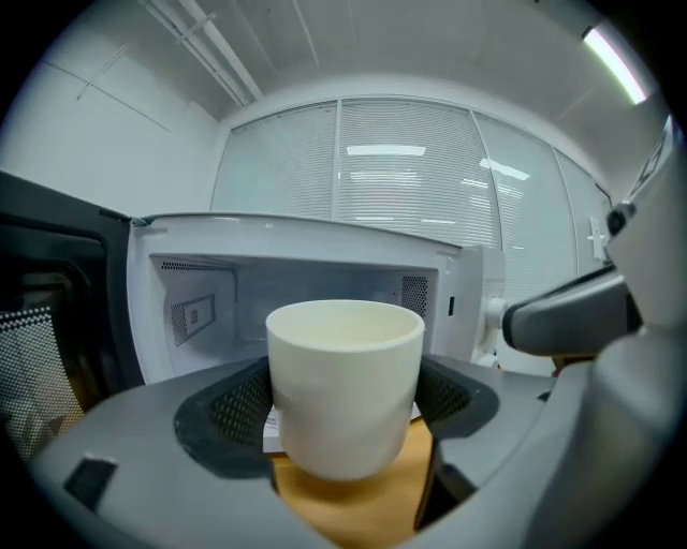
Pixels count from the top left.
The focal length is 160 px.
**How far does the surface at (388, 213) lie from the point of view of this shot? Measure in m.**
0.937 m

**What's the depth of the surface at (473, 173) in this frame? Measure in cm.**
83.3 cm

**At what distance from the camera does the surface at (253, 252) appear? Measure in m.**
0.110 m

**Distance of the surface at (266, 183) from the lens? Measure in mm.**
1077 mm

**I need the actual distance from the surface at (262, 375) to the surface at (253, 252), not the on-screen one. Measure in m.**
0.084 m

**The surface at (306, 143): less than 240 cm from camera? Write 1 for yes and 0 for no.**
1

